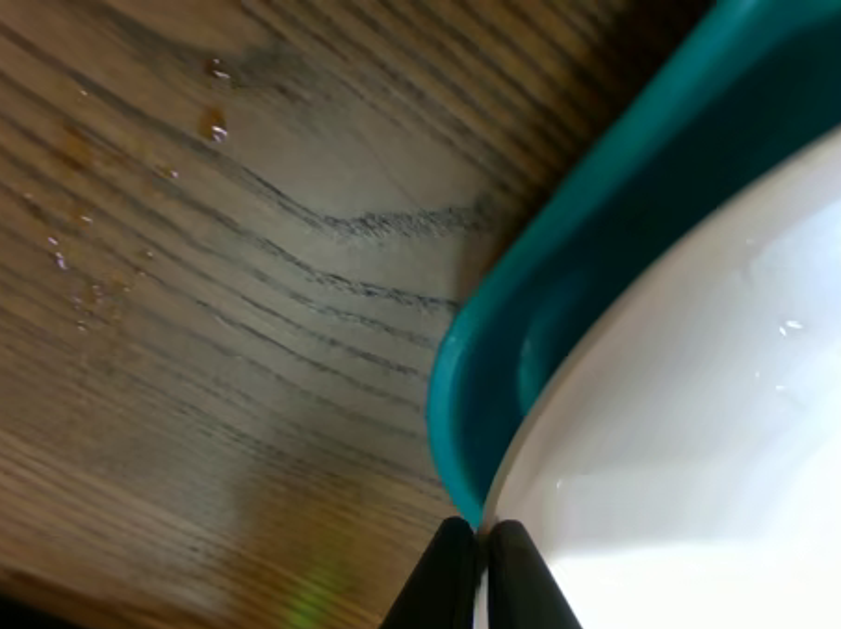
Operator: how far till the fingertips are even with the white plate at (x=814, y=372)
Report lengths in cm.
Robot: 1.8 cm
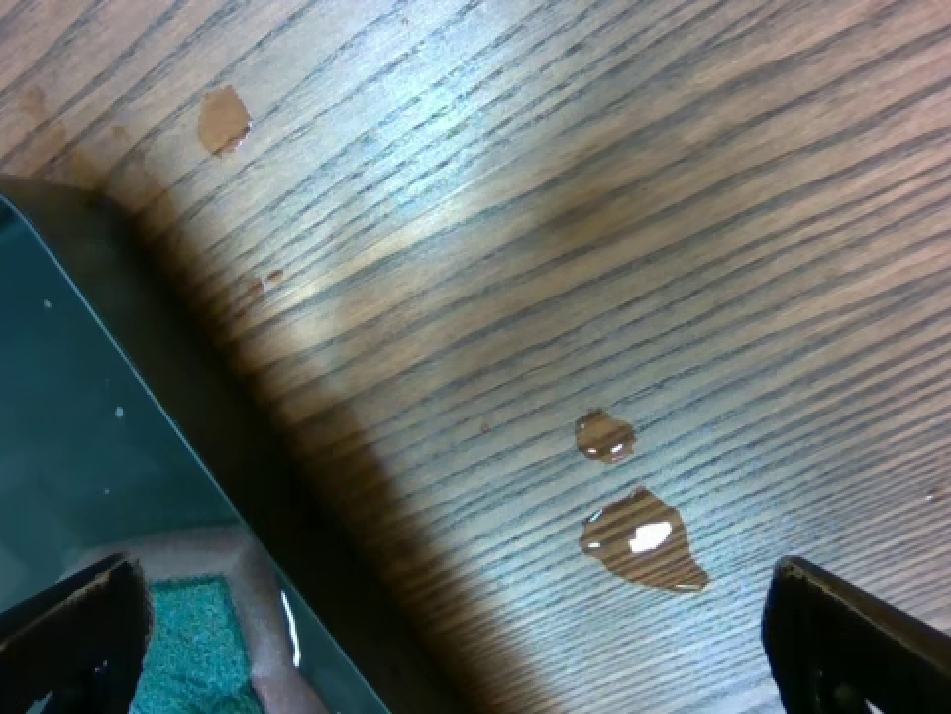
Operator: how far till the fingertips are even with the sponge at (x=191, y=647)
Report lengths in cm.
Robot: 4.6 cm
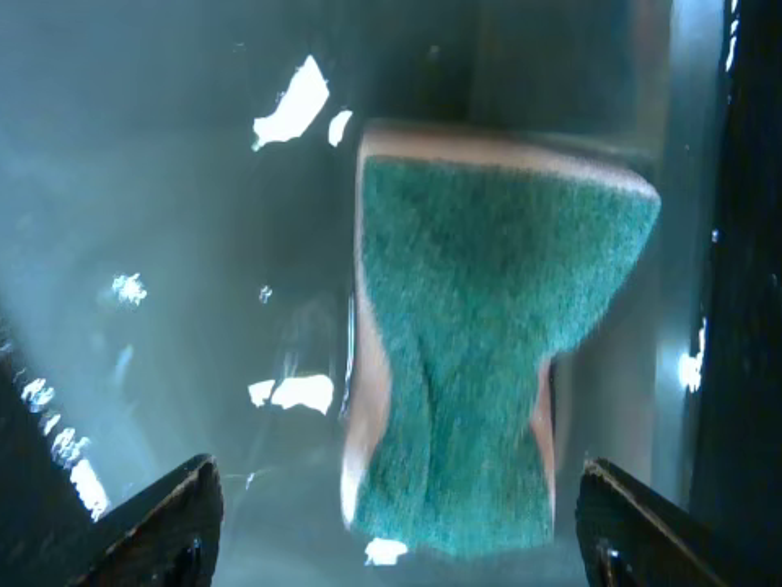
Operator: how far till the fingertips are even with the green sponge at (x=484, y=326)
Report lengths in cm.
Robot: 1.6 cm
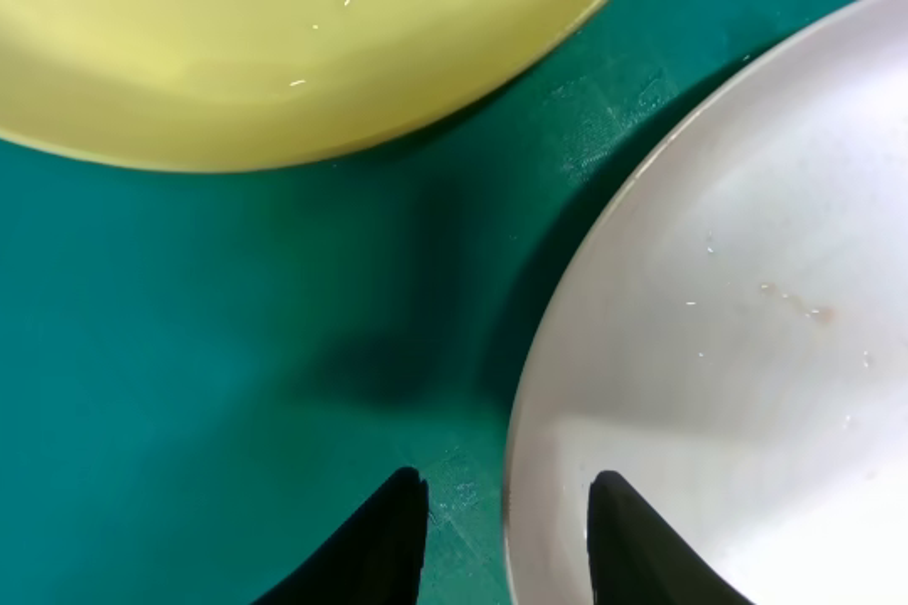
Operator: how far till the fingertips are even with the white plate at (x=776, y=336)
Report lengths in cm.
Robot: 2.5 cm
